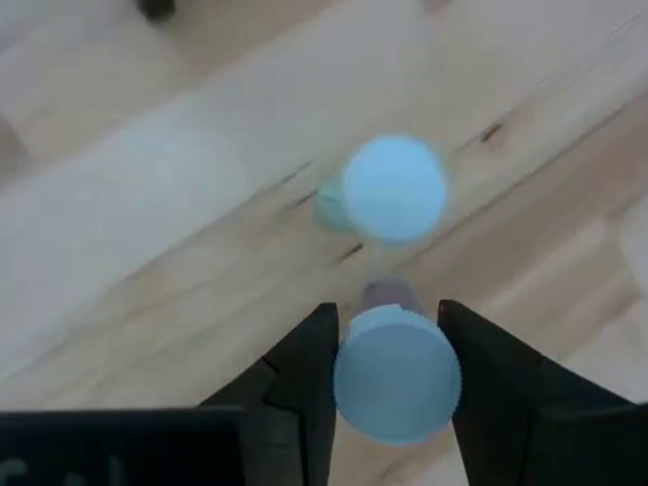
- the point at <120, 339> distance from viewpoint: 15.7 centimeters.
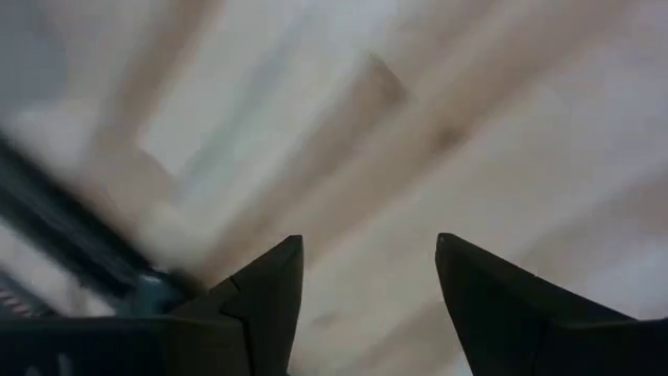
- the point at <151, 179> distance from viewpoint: 29.7 centimeters.
